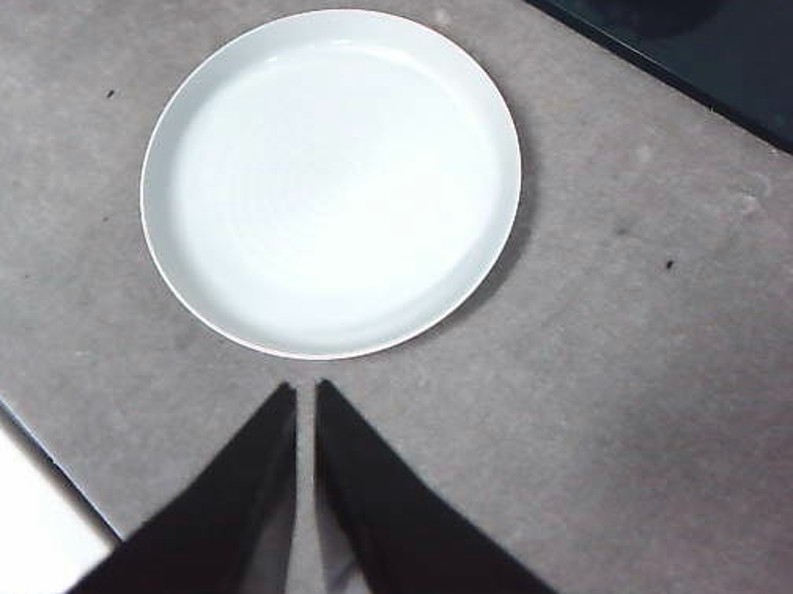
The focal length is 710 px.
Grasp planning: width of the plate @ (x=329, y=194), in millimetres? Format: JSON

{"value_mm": 185}

